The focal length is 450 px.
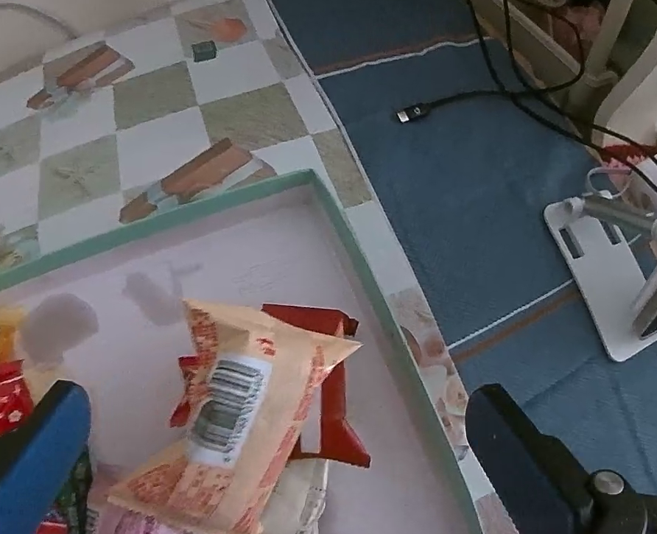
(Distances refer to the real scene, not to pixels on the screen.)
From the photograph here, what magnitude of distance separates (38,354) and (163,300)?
0.280 feet

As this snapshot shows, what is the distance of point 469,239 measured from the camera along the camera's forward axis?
27.1cm

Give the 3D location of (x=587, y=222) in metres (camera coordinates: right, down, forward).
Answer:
(0.180, -0.028, 0.277)

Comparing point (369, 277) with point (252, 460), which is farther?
point (369, 277)

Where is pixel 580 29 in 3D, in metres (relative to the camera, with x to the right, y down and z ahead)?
(0.289, -0.255, 0.397)

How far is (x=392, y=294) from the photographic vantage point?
0.833 feet

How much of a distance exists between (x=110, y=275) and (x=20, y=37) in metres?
0.30

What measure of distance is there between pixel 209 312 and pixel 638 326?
24.0cm

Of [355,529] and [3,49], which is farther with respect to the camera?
[3,49]

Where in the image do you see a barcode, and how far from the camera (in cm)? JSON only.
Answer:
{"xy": [239, 423], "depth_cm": 14.2}

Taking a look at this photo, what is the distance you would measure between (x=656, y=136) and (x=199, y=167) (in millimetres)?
394

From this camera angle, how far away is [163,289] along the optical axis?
0.25 meters

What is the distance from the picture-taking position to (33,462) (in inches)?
2.70

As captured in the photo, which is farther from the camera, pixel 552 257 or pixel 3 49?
pixel 3 49

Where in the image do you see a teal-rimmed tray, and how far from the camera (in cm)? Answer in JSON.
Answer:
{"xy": [193, 212], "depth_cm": 24.5}

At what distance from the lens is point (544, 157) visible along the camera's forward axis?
11.97 inches

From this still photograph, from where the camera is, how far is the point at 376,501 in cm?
20.2

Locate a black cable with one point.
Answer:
[421, 114]

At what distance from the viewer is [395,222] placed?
0.27 metres

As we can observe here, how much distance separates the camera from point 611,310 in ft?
0.82
